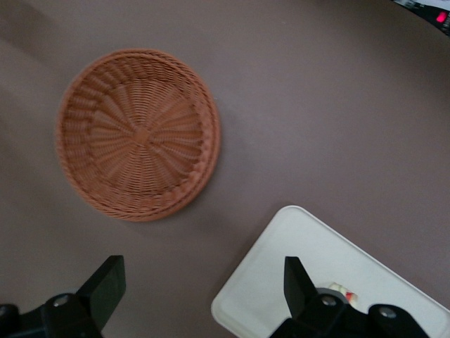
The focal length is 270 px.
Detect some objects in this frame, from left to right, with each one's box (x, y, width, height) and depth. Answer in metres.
1. brown wicker basket: [57, 49, 163, 172]; 0.504 m
2. white plastic tray: [212, 206, 238, 132]; 0.509 m
3. small red white object: [328, 282, 30, 25]; 0.492 m

